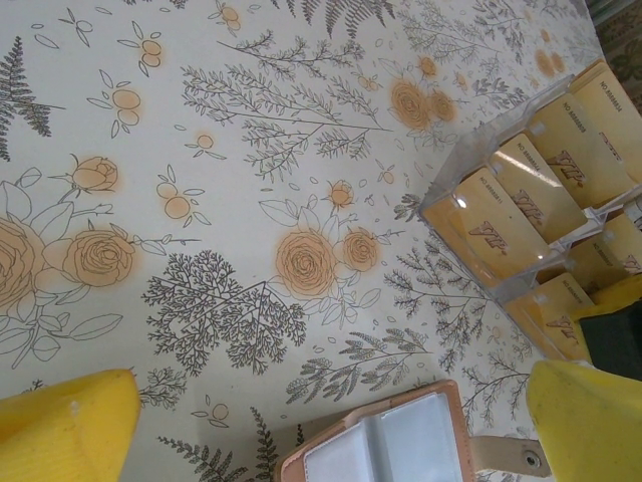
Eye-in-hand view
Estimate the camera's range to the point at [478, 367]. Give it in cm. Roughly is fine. 29 cm
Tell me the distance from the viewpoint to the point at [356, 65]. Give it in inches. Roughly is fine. 12 in
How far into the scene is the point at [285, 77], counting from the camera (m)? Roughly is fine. 0.26 m
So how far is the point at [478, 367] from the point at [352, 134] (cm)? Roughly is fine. 19 cm
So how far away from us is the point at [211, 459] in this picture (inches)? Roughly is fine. 7 in
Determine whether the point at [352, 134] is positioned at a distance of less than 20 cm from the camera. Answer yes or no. no
